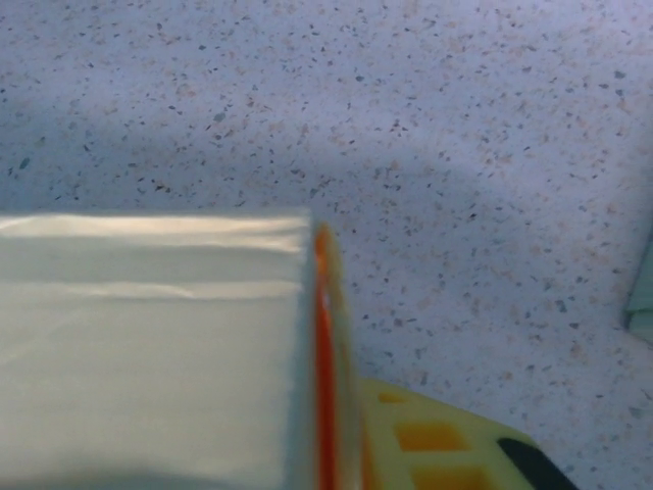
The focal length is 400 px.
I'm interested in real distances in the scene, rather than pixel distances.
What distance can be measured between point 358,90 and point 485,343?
11.5 centimetres

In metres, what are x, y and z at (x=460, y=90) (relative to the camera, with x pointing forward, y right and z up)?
(0.169, 0.057, 0.068)

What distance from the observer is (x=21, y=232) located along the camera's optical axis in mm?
159

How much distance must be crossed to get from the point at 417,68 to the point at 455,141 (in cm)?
3.9

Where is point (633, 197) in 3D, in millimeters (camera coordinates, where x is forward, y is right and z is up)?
(153, 118, 20)

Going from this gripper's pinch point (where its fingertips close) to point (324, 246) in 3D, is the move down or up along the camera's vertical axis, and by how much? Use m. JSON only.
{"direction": "up", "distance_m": 0.036}

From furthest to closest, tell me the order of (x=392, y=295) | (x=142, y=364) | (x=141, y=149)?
(x=141, y=149), (x=392, y=295), (x=142, y=364)

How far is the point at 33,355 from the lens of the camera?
128 millimetres

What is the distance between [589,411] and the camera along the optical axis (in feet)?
0.43

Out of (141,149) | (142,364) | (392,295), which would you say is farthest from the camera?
(141,149)

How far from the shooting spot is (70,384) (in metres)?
0.12

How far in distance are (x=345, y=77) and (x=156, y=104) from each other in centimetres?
8.4

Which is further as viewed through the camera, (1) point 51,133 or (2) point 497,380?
(1) point 51,133

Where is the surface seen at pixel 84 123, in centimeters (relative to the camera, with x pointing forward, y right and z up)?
(17.4, -10.7, 5.5)

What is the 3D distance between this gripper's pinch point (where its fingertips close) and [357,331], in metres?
0.05

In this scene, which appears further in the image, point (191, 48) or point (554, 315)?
point (191, 48)

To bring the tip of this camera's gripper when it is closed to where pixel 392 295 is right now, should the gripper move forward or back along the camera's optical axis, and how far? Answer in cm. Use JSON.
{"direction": "forward", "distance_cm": 5.3}

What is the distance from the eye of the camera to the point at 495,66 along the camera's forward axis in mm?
172

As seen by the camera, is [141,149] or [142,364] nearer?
[142,364]

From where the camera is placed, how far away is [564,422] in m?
0.13

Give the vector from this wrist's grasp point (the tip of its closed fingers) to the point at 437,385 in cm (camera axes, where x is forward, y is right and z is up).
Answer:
(4.4, 3.6, -1.2)

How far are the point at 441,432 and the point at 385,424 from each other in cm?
1.1

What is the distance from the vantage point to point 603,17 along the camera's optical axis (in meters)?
0.18

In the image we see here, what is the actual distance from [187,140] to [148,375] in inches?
3.81

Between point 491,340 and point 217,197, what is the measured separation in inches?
4.59

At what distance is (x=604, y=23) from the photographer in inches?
6.92

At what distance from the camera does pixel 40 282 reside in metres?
0.15
